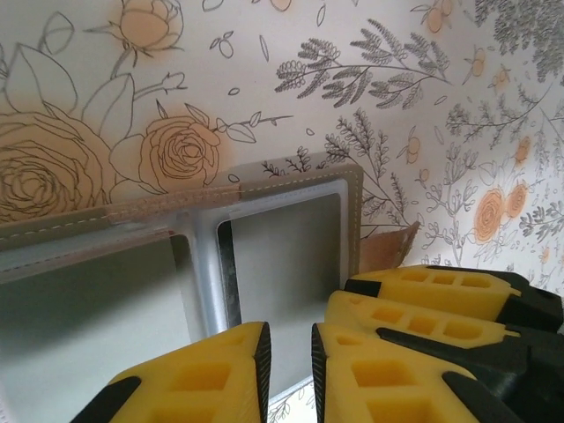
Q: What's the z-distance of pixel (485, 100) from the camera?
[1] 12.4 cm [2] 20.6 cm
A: 2
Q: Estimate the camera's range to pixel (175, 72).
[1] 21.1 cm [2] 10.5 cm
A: 2
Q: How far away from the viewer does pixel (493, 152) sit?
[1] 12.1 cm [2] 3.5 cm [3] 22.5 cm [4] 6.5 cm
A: 3
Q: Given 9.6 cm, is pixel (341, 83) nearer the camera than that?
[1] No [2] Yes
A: 1
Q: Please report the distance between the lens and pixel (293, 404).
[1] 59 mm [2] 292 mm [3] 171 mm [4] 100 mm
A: 3
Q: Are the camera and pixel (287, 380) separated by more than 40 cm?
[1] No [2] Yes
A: 1
